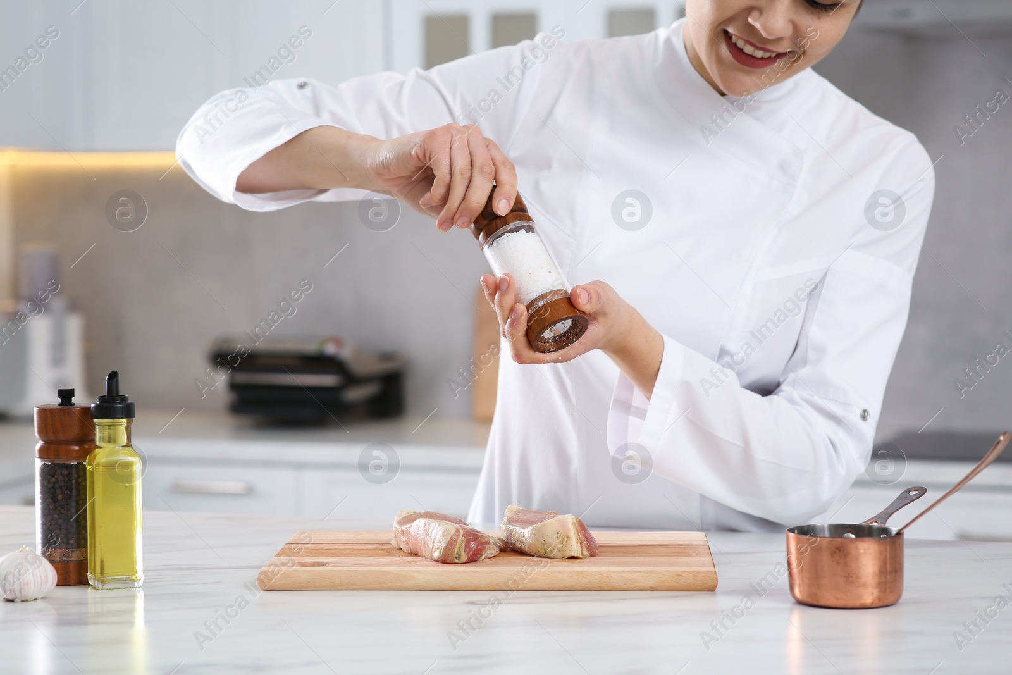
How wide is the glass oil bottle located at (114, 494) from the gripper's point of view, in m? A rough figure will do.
0.04 m
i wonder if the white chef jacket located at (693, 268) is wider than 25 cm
yes
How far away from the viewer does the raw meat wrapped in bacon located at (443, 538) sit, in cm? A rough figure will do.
134 cm
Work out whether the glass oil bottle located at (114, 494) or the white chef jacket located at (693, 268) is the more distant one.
the white chef jacket
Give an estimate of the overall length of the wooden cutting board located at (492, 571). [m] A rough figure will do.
0.40 m
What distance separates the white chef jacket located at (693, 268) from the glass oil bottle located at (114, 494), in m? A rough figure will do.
0.67 m
